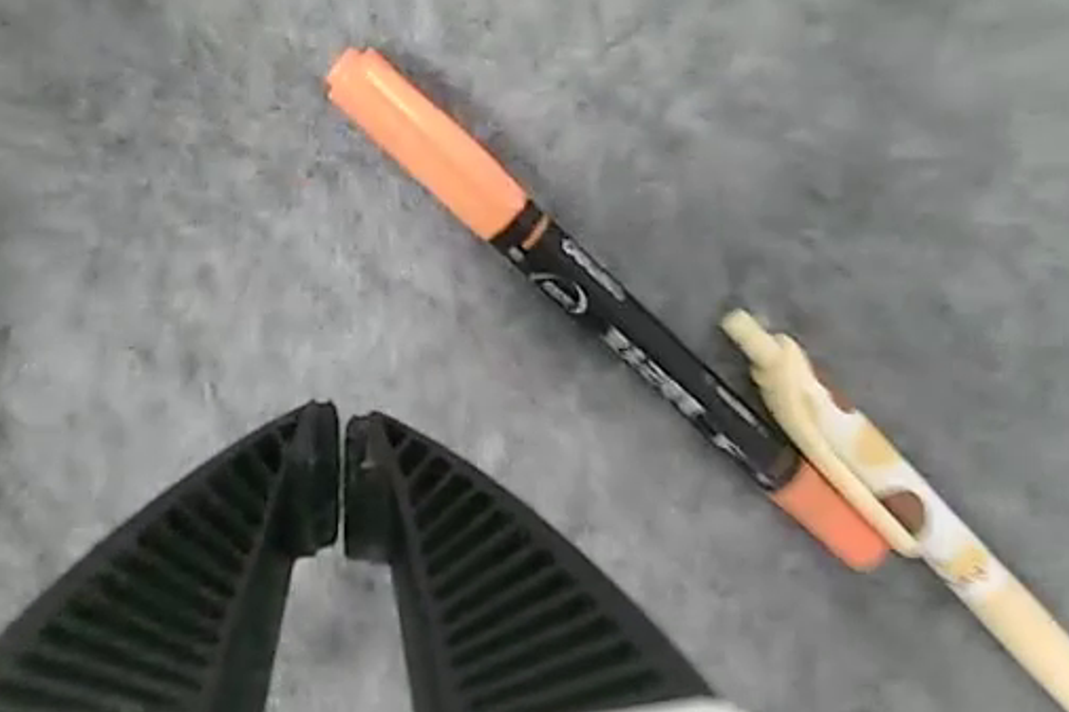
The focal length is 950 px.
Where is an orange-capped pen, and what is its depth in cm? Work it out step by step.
Pixel: (438, 153)
Edges: (338, 60), (880, 560)
Size in the image = sqrt((880 - 338)^2 + (560 - 60)^2) = 737 px
True size ≈ 14.5 cm
Distance = focal length * true size / size in the image = 950 * 14.5 / 737 = 18.7 cm
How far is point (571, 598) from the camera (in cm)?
9.4
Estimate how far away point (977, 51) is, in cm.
19.7
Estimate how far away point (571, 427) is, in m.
0.191
